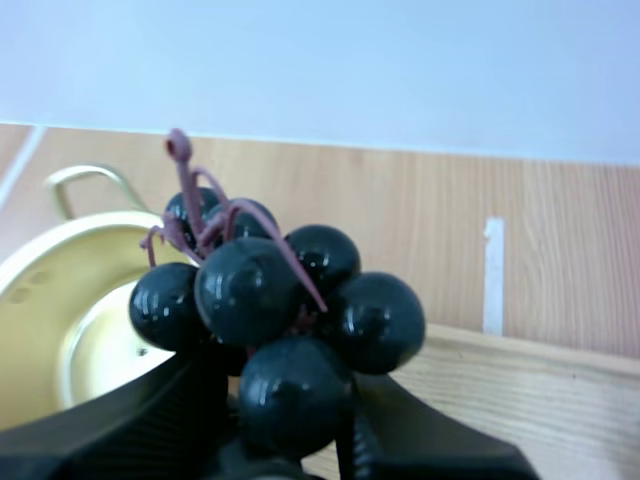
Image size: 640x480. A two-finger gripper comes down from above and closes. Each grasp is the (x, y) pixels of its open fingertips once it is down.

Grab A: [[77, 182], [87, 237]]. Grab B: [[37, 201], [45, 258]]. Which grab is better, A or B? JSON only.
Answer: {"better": "A", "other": "misses"}

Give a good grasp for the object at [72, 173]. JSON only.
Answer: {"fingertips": [[104, 213], [105, 181]]}

